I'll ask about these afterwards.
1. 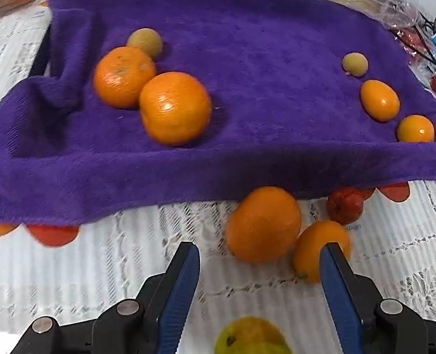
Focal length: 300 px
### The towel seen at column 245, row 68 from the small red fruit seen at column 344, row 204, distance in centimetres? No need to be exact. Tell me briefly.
Best guess: 14 centimetres.

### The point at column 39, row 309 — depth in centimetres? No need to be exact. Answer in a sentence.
It's roughly 13 centimetres from the lens.

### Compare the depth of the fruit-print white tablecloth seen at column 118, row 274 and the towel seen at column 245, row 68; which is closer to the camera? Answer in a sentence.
The fruit-print white tablecloth is the nearer one.

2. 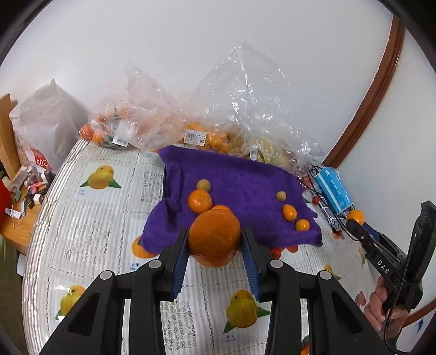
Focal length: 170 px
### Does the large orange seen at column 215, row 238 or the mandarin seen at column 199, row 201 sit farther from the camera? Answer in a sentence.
The mandarin is the farther one.

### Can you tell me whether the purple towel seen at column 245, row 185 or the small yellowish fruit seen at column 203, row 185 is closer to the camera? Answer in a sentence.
It looks like the small yellowish fruit is nearer.

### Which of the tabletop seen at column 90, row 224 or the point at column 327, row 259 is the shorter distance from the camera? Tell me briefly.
Closer: the tabletop seen at column 90, row 224

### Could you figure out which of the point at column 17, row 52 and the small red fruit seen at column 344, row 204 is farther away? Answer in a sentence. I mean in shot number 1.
The point at column 17, row 52 is further away.

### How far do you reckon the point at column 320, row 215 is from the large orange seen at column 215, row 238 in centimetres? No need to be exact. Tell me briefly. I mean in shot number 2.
About 46 centimetres, straight-line.

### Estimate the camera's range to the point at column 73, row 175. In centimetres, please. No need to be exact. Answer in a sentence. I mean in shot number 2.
It's about 25 centimetres away.

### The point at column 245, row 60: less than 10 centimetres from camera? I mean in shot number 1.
No

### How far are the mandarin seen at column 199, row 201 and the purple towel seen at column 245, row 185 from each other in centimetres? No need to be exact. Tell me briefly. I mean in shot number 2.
Estimated: 15 centimetres.

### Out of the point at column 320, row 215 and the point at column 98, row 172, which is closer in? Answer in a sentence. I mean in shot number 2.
The nearer one is the point at column 98, row 172.

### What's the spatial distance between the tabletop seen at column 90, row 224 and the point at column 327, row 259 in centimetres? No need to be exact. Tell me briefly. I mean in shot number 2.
approx 51 centimetres

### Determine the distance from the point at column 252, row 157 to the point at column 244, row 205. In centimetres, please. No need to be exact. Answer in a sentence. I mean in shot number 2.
The distance is about 15 centimetres.

